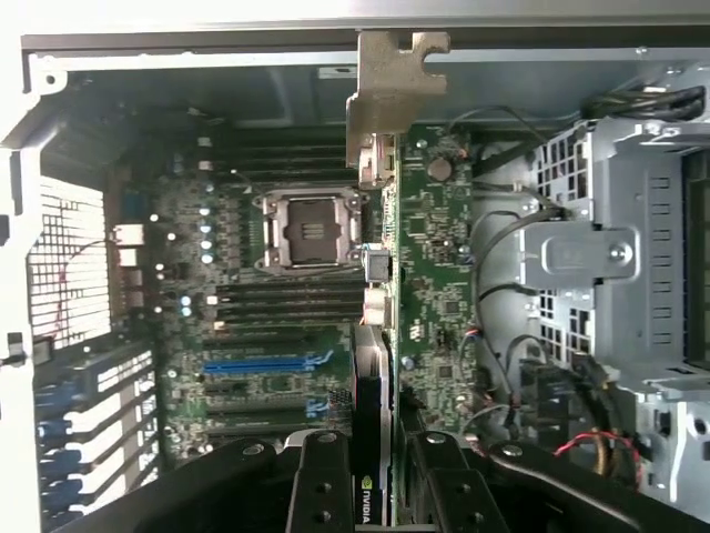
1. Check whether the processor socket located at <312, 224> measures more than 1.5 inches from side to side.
Yes.
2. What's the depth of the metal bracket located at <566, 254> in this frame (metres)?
0.313 metres.
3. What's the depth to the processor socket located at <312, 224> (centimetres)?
I'd say 38.5 centimetres.
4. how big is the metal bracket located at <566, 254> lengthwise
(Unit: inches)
About 3.3 inches, I think.
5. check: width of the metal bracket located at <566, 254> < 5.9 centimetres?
Yes.
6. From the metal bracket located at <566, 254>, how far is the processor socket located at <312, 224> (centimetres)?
I'd say 20.5 centimetres.
